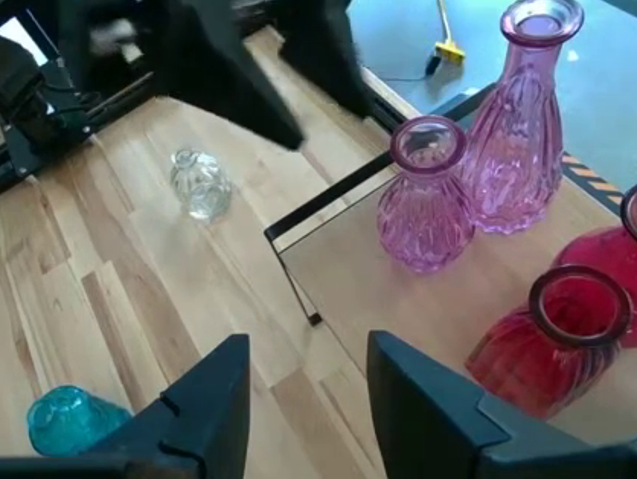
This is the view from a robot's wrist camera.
The round ribbed pink vase at (424, 215) is roughly 47 millimeters across.
From where the picture was taken, the round ribbed pink vase at (424, 215) is about 295 millimeters away.
Relative to the camera, the tall pink vase at (512, 176) sits at a depth of 298 millimeters.
